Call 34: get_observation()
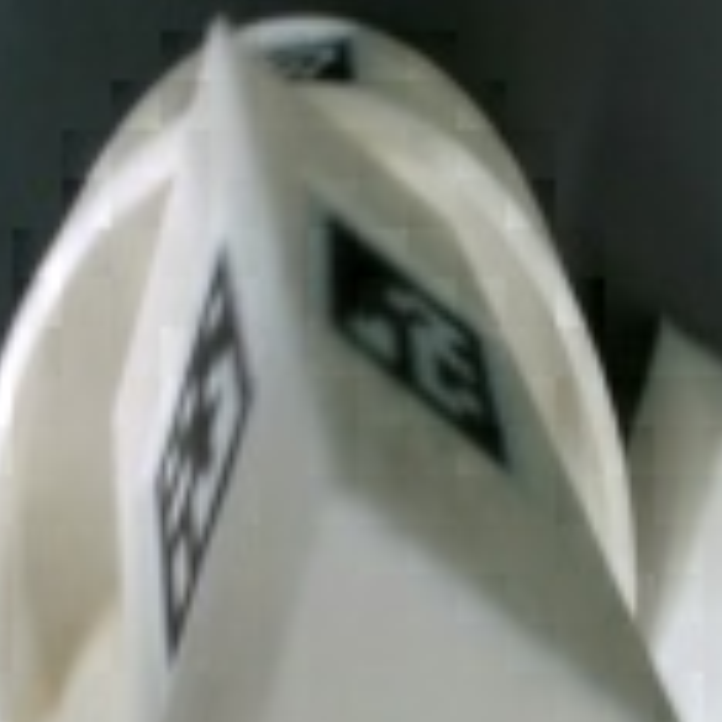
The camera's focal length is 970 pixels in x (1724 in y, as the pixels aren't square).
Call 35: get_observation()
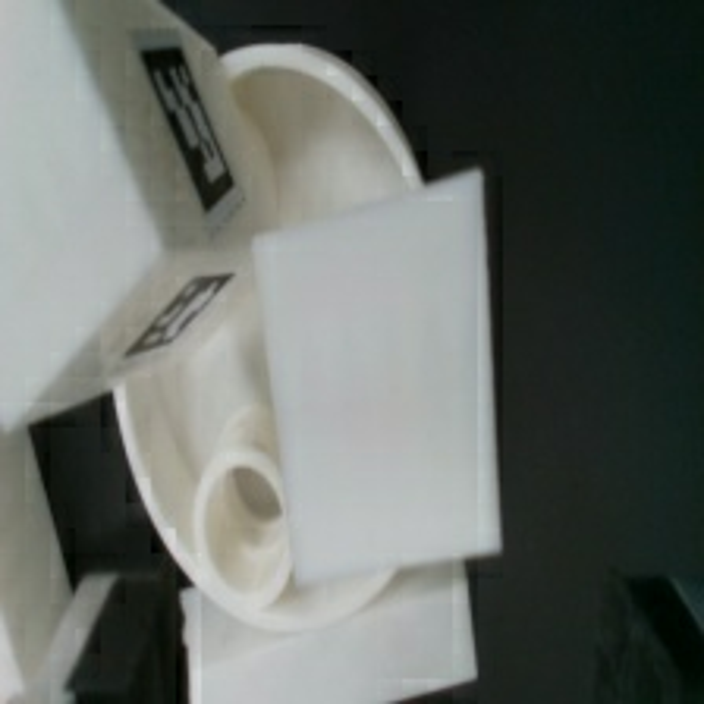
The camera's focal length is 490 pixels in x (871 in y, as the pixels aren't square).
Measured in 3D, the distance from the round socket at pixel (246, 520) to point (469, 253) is 129 mm.
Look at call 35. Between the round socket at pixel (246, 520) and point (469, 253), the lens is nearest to point (469, 253).
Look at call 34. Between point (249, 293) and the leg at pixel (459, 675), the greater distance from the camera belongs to point (249, 293).
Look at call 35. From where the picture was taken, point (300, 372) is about 78 mm away.
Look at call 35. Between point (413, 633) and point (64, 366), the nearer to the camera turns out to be point (64, 366).
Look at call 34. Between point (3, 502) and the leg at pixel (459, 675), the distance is 95 mm.
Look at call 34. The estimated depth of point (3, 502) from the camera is 149 mm.
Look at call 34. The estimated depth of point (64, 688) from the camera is 160 mm.
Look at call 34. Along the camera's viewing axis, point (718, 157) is 169 mm out.
